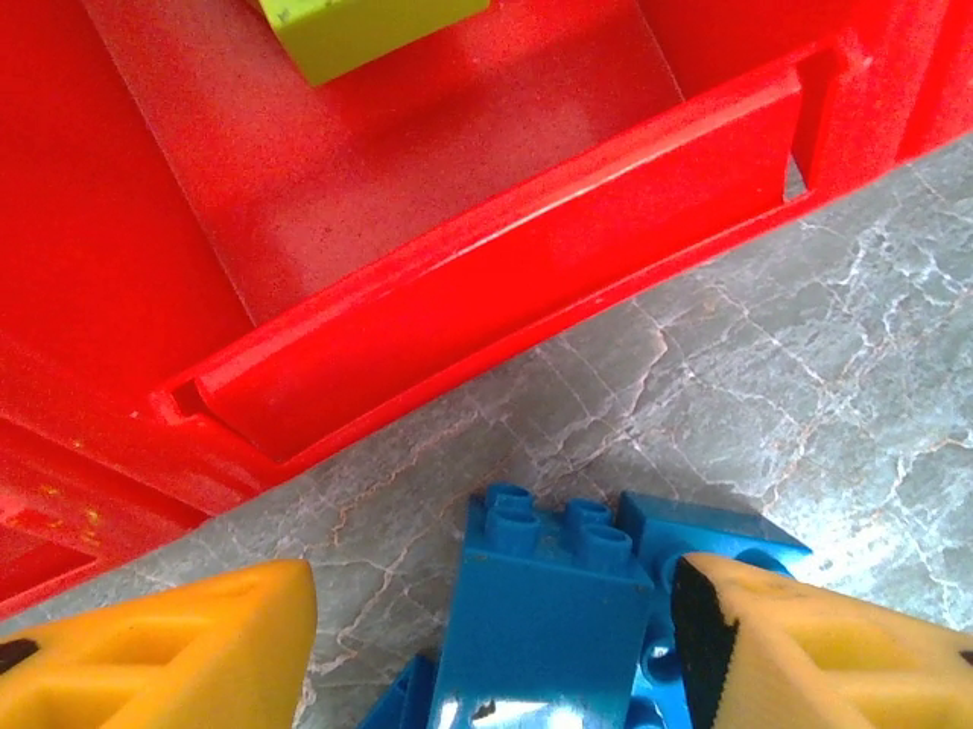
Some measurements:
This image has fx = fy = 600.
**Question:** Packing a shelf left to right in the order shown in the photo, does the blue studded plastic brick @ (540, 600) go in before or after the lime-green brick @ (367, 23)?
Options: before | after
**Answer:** after

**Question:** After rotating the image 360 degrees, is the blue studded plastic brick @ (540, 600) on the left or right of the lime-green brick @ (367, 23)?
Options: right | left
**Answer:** right

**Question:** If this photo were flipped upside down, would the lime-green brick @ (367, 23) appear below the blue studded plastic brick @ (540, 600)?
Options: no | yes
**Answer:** yes

